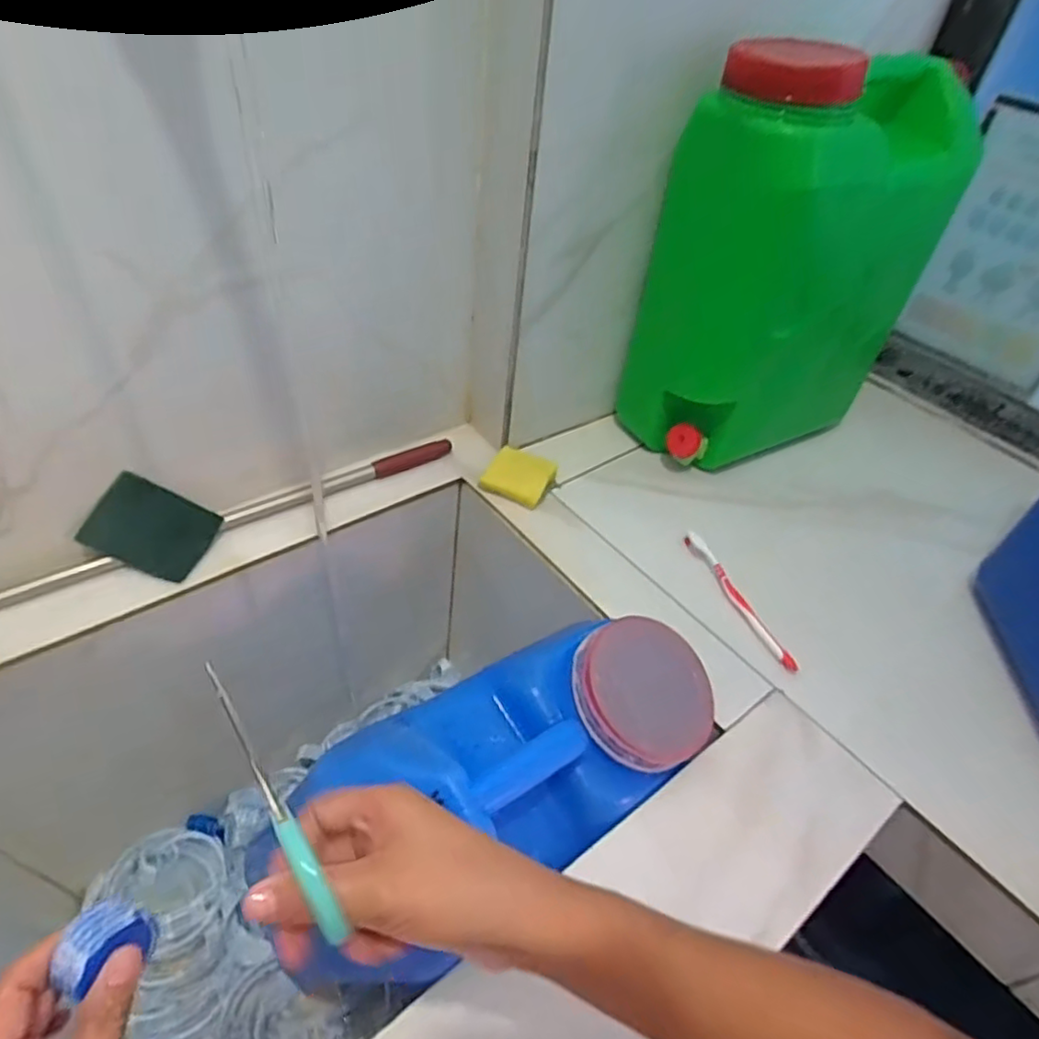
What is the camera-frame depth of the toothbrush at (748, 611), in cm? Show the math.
Opposite edges: (687, 533), (796, 673)
True size across the line of sight ≈ 18.1 cm
Size in the image = √((796 - 687)² + (673 - 533)²) = 177 px
Focal length ≈ 660 px
Distance from the camera = focal length · true size / size in the image = 660 · 18.1 / 177 = 67.5 cm
